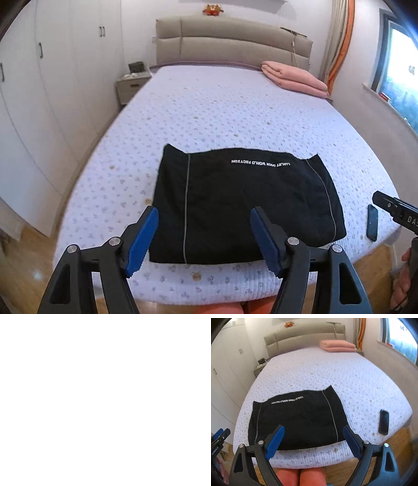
depth from camera for the spot at (297,354)
A rough figure will do.
=> About 109 cm
Depth estimate for the spot at (269,382), please. A rough figure will do.
=> About 66 cm
Compute the depth of the spot at (356,425) in camera coordinates. A rough figure will do.
=> About 34 cm
In terms of distance from the camera, does the spot at (307,381) exceed the spot at (343,388)? True or false?
=> True
From where this photo was taken, how far away is the spot at (294,341)? A rough figure will do.
=> About 106 cm
I want to know how far the spot at (356,425) is from the spot at (307,381). A rough figure will do.
=> About 45 cm
